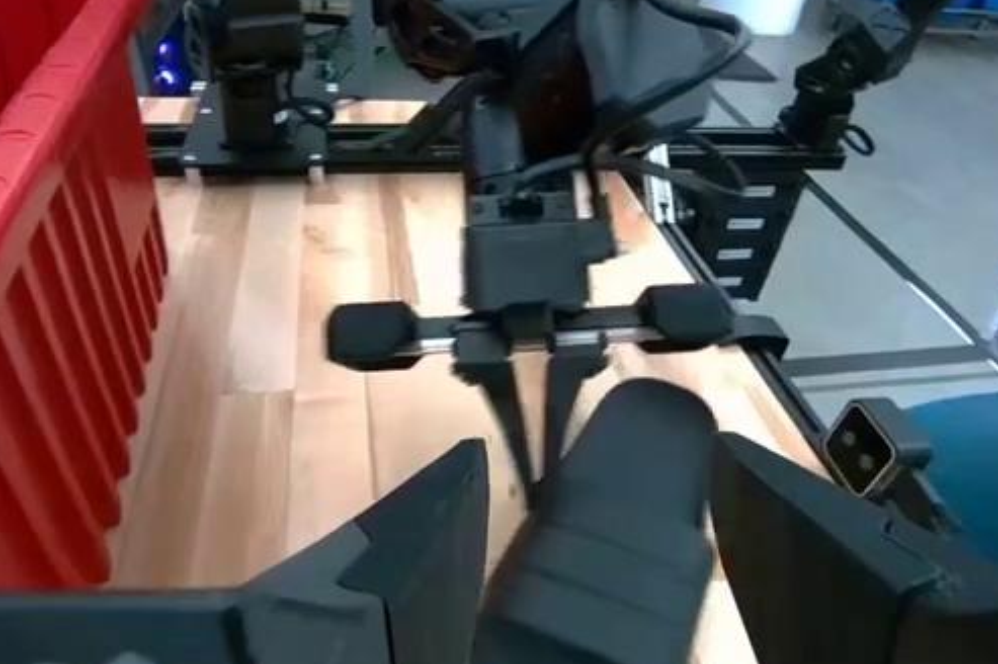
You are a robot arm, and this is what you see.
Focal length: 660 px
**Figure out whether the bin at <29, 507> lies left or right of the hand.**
left

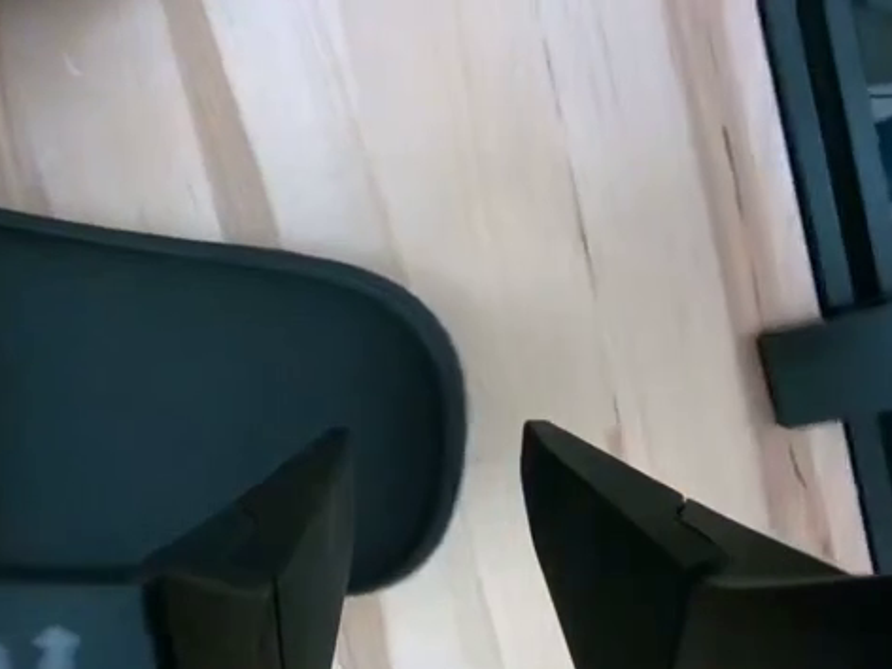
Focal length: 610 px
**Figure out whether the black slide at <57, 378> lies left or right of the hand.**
left

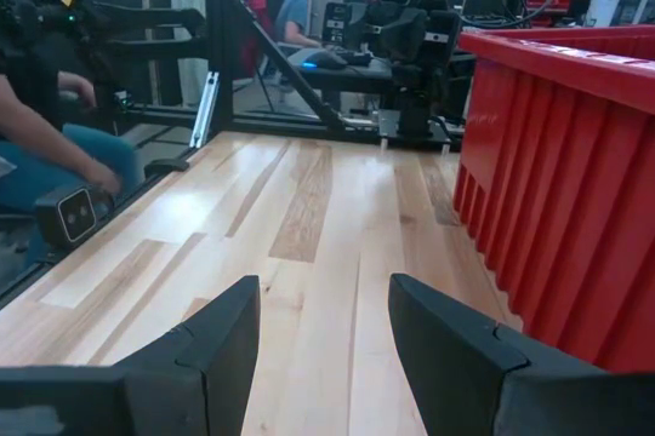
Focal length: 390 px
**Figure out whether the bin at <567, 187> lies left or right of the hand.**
right

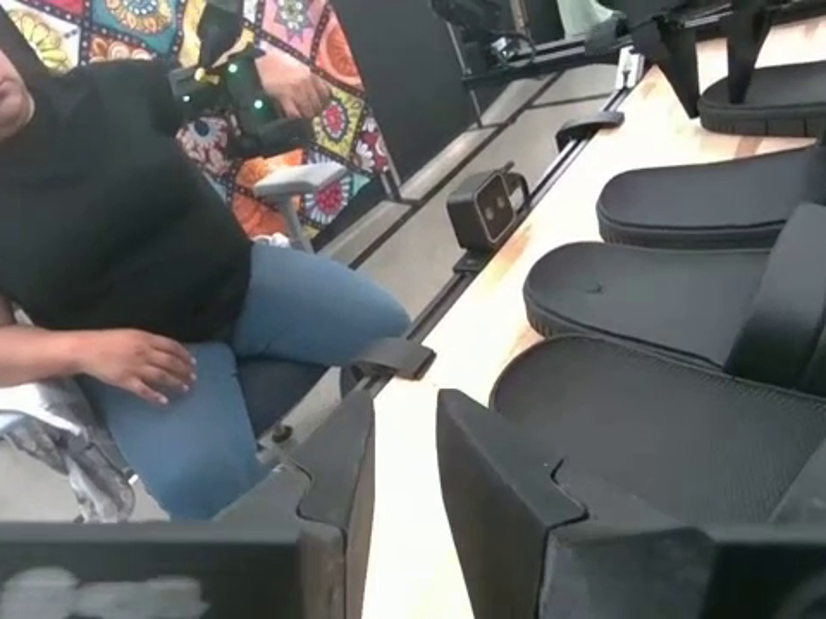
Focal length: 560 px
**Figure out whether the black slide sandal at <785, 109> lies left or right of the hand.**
right

